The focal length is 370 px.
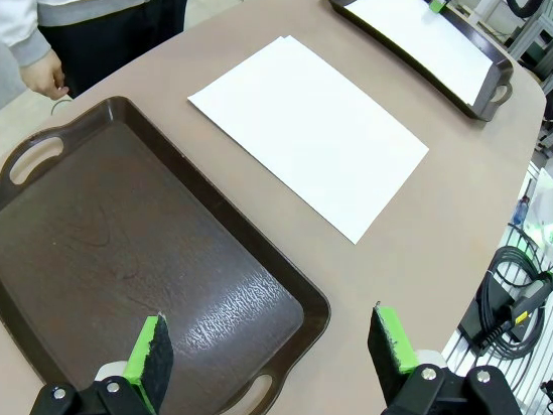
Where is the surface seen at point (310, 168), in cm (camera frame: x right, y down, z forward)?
(4.5, -5.1, 47.7)

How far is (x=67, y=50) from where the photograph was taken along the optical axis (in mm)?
566

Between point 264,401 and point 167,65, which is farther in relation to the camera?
point 167,65

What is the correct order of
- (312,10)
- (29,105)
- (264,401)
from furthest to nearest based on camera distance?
1. (29,105)
2. (312,10)
3. (264,401)

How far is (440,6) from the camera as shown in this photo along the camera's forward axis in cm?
64.7

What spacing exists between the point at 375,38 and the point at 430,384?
65.6 centimetres

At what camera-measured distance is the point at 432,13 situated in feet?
2.305

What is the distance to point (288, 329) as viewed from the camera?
390mm

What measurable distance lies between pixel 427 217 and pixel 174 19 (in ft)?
2.033

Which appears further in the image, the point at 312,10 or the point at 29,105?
the point at 29,105

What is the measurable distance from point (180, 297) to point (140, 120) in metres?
0.224

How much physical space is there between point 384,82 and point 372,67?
0.034 m

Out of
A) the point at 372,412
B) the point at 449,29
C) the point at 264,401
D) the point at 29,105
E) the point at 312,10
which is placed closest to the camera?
the point at 264,401

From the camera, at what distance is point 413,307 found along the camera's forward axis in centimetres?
43.3

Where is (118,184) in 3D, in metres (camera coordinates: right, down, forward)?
(-0.190, -0.028, 0.410)

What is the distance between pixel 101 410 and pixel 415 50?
2.376ft

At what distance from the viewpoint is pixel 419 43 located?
638 mm

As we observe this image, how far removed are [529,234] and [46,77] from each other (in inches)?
40.87

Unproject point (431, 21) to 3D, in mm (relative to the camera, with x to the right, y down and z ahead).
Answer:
(348, -410, 686)

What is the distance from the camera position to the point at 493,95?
62.4 cm

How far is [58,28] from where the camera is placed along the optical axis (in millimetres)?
508

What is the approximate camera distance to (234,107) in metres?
0.490
